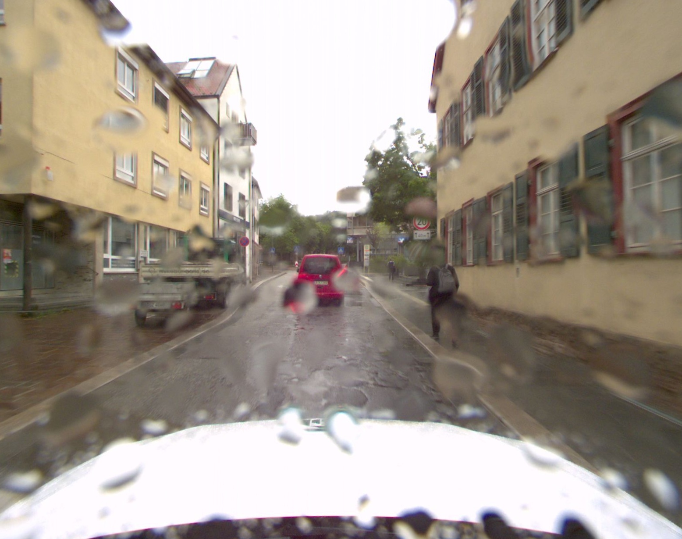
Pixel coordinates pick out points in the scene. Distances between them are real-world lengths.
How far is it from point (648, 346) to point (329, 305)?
10.8m

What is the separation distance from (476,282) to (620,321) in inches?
209

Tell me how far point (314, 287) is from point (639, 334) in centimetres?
1052

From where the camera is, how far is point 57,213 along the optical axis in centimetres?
1423

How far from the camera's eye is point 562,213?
249 inches

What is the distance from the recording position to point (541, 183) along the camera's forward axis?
735 cm

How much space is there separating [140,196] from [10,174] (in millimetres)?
6243

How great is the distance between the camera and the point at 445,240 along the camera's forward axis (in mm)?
13586

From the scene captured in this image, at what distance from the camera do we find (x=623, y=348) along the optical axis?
4.97 m

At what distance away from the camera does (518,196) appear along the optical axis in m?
7.74

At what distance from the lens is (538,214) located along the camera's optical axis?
738cm

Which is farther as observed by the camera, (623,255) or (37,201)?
(37,201)

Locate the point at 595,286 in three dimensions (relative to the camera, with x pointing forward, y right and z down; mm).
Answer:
(5606, 3190, 208)

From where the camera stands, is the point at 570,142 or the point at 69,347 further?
the point at 69,347

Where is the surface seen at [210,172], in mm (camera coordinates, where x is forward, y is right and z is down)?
(26475, -8432, -6132)

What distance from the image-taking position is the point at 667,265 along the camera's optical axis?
444 centimetres

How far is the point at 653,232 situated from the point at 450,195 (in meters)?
8.25

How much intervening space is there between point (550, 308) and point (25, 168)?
13076 millimetres

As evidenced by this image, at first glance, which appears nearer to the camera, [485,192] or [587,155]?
[587,155]

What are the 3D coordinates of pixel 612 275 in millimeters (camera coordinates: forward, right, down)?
(5276, 3191, 66)

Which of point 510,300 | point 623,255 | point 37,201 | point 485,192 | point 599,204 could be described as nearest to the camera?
point 623,255

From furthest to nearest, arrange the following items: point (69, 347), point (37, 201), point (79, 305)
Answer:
point (79, 305), point (37, 201), point (69, 347)

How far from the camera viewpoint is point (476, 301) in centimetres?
1035
